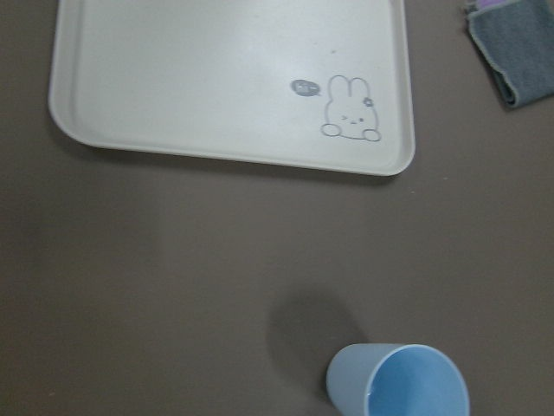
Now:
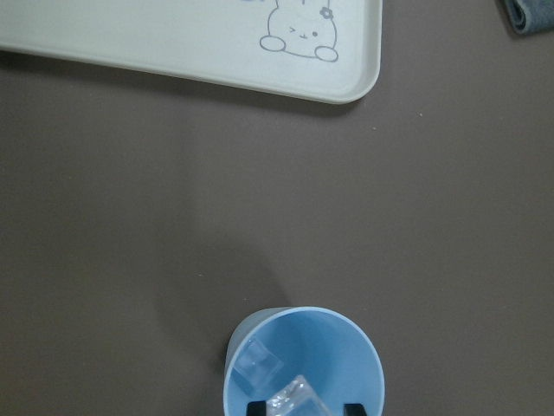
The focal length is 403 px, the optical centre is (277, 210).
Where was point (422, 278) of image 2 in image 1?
[460, 309]
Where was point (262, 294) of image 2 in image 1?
[343, 333]
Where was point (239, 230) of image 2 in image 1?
[321, 283]
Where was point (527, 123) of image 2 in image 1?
[523, 178]
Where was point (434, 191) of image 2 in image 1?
[461, 238]
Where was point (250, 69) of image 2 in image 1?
[317, 152]
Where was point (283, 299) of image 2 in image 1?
[359, 336]
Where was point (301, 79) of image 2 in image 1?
[355, 157]
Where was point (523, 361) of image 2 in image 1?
[540, 370]
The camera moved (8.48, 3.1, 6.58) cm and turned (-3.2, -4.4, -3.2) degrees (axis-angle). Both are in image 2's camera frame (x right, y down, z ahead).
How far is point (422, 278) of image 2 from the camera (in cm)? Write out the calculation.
Same point in image 1: (460, 309)
Lens distortion: small
Without the rotation = (460, 309) rotated by (3.2, 4.4, 3.2) degrees = (491, 300)
Shift in x = 491 - 422 = 69 px
Pixels from centre = 491 - 277 = 214 px
Depth = (focal length * move right - pixels from centre * move ahead) / shift = (403 * 8.48 - 214 * 6.58) / 69 = (3417.44 - 1408.12) / 69 = 2009.32 / 69 = 29.1 cm
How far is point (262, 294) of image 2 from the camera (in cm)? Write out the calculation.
Same point in image 1: (343, 333)
Lens distortion: small
Without the rotation = (343, 333) rotated by (3.2, 4.4, 3.2) degrees = (368, 315)
Shift in x = 368 - 262 = 106 px
Pixels from centre = 368 - 277 = 91 px
Depth = (focal length * move right - pixels from centre * move ahead) / shift = (403 * 8.48 - 91 * 6.58) / 106 = (3417.44 - 598.78) / 106 = 2818.66 / 106 = 26.6 cm
